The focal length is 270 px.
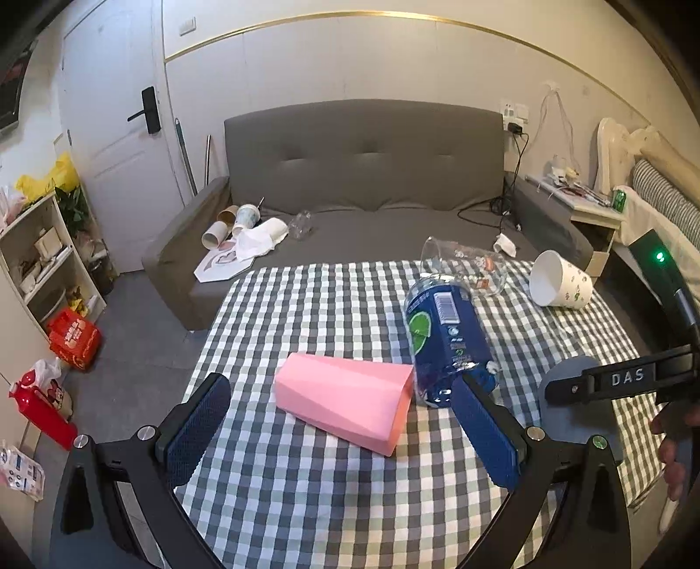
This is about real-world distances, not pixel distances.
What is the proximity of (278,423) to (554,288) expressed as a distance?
342 mm

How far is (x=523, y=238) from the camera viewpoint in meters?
0.811

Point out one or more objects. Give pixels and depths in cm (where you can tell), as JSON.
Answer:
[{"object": "pink cup", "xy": [346, 403], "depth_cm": 16.8}, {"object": "grey sofa", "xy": [363, 175], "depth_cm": 95.8}, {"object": "grey cup", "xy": [578, 416]}]

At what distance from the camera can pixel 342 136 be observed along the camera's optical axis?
34.92 inches

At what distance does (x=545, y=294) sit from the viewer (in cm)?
27.2

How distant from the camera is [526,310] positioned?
0.281 meters

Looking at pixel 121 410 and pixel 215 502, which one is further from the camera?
pixel 121 410

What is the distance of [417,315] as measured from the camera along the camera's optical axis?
0.760ft

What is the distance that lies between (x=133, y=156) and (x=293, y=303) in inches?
56.83

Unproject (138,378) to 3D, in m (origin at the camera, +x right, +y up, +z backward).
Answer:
(-0.846, -0.330, -0.862)

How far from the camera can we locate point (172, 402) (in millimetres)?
790

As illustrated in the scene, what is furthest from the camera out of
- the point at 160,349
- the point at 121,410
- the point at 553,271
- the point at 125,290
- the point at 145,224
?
the point at 125,290

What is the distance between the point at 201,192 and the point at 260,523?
113.9cm

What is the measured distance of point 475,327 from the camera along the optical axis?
0.195 meters

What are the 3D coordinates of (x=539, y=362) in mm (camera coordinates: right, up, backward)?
(216, -68, -229)

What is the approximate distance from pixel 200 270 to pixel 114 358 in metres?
0.760

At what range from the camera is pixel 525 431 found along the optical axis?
64 millimetres

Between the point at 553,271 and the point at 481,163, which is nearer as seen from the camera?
the point at 553,271
